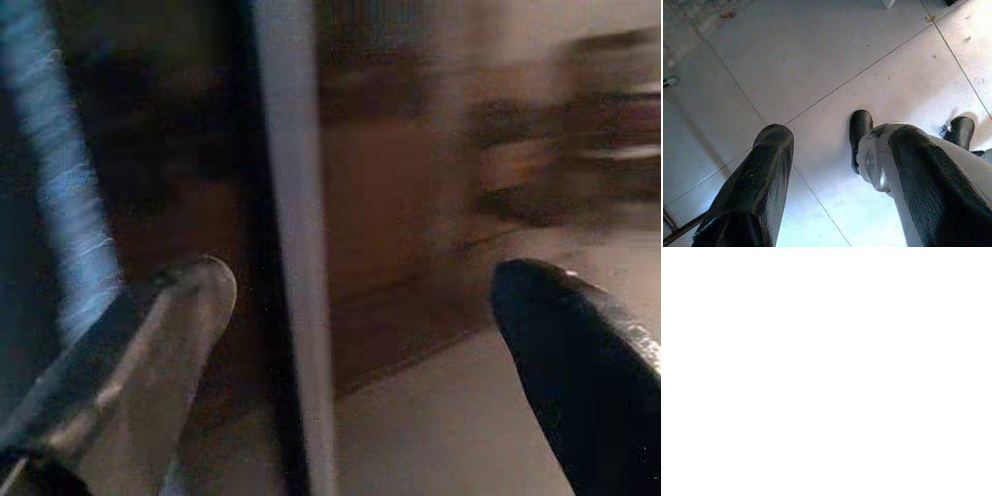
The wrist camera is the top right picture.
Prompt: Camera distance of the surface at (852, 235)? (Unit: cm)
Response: Approximately 66.7 cm

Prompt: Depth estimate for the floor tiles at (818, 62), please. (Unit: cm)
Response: Approximately 62.3 cm

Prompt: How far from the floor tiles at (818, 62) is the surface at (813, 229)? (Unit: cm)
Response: Approximately 52.9 cm

